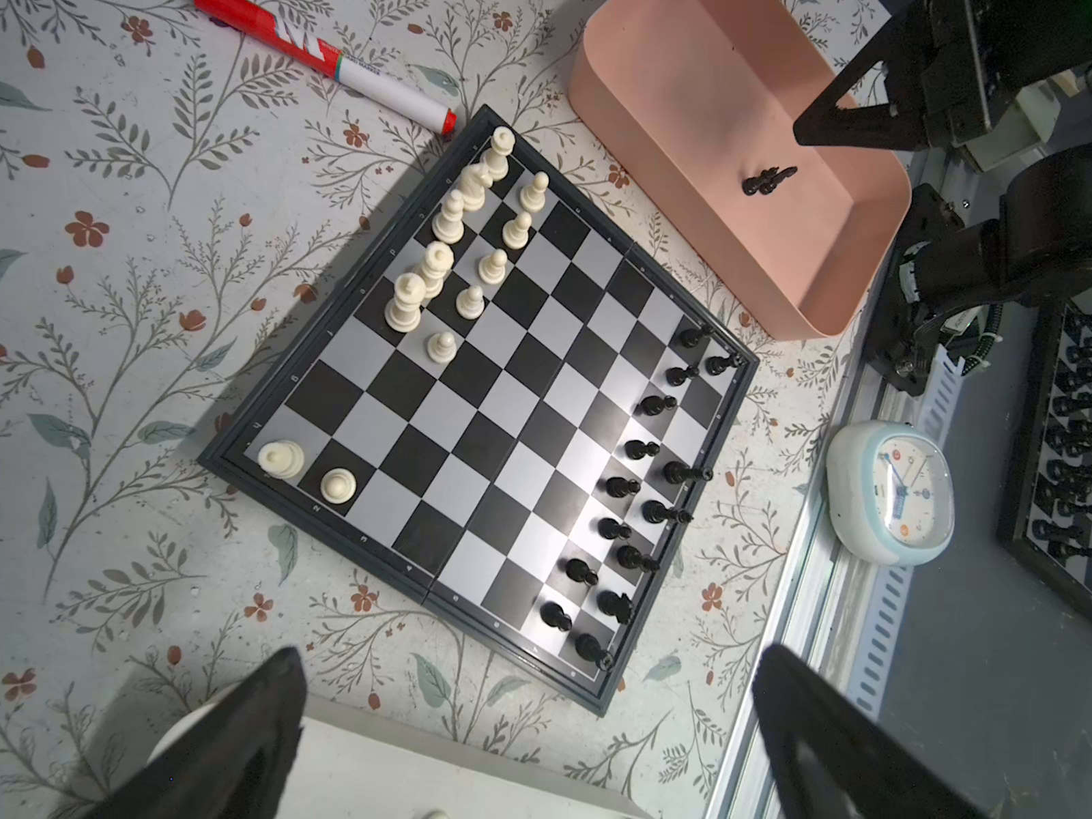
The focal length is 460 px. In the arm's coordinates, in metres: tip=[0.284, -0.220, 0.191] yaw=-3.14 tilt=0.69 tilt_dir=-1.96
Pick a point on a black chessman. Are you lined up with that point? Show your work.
Black chessman: pixel (553, 615)
Where the gripper would land if lowered straight down: (434, 562)
Gap right in the picture ≈ 0.065 m
Gap up in the picture ≈ -0.028 m
Picture right, in the arm's axes = (cos(yaw), sin(yaw)) = (cos(-3.14), sin(-3.14)) = (-1.000, -0.002)
Picture up, in the arm's axes = (-sin(yaw), cos(yaw)) = (0.002, -1.000)
Move = gap right × picture right + gap up × picture up = 0.065 × (-1.000, -0.002) + (-0.028) × (0.002, -1.000) = (-0.065, 0.028) m
Goal = tip + move = (0.284, -0.220) + (-0.065, 0.028) = (0.219, -0.192) m
Distance to move = √((-0.065)² + 0.028²) = 0.071 m
Lined up (within 0.02 m)? 0.071 ≥ 0.02, so no
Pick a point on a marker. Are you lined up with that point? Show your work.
Marker: pixel (381, 83)
Where the gripper would land if lowered straight down: (434, 562)
Gap right in the picture ≈ -0.039 m
Gap up in the picture ≈ 0.257 m
Picture right, in the arm's axes = (cos(yaw), sin(yaw)) = (cos(-3.14), sin(-3.14)) = (-1.000, -0.002)
Picture up, in the arm's axes = (-sin(yaw), cos(yaw)) = (0.002, -1.000)
Move = gap right × picture right + gap up × picture up = -0.039 × (-1.000, -0.002) + 0.257 × (0.002, -1.000) = (0.040, -0.257) m
Goal = tip + move = (0.284, -0.220) + (0.040, -0.257) = (0.324, -0.477) m
Distance to move = √(0.040² + (-0.257)²) = 0.260 m
Lined up (within 0.02 m)? 0.260 ≥ 0.02, so no
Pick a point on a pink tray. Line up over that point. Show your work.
Pink tray: pixel (695, 83)
Where the gripper would land if lowered straight down: (434, 562)
Gap right in the picture ≈ 0.199 m
Gap up in the picture ≈ 0.337 m
Picture right, in the arm's axes = (cos(yaw), sin(yaw)) = (cos(-3.14), sin(-3.14)) = (-1.000, -0.002)
Picture up, in the arm's axes = (-sin(yaw), cos(yaw)) = (0.002, -1.000)
Move = gap right × picture right + gap up × picture up = 0.199 × (-1.000, -0.002) + 0.337 × (0.002, -1.000) = (-0.198, -0.337) m
Goal = tip + move = (0.284, -0.220) + (-0.198, -0.337) = (0.086, -0.557) m
Distance to move = √((-0.198)² + (-0.337)²) = 0.391 m
Already lined up (within 0.02 m)? 0.391 ≥ 0.02, so no
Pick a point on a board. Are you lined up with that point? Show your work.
Board: pixel (481, 445)
Where the gripper would land if lowered straight down: (434, 562)
Gap right in the picture ≈ 0.025 m
Gap up in the picture ≈ 0.059 m
Picture right, in the arm's axes = (cos(yaw), sin(yaw)) = (cos(-3.14), sin(-3.14)) = (-1.000, -0.002)
Picture up, in the arm's axes = (-sin(yaw), cos(yaw)) = (0.002, -1.000)
Move = gap right × picture right + gap up × picture up = 0.025 × (-1.000, -0.002) + 0.059 × (0.002, -1.000) = (-0.025, -0.059) m
Goal = tip + move = (0.284, -0.220) + (-0.025, -0.059) = (0.259, -0.279) m
Distance to move = √((-0.025)² + (-0.059)²) = 0.064 m
Lined up (within 0.02 m)? 0.064 ≥ 0.02, so no
